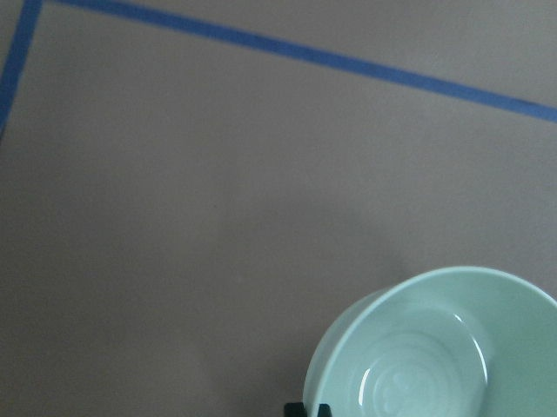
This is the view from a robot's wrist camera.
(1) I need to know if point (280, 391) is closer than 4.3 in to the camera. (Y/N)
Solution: N.
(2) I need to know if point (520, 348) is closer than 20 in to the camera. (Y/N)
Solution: Y.
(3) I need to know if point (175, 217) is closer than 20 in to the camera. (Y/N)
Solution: Y.
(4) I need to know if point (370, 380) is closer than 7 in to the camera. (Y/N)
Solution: N.
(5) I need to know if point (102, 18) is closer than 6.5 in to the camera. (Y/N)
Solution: N.
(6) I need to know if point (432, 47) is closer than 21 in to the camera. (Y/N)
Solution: Y.
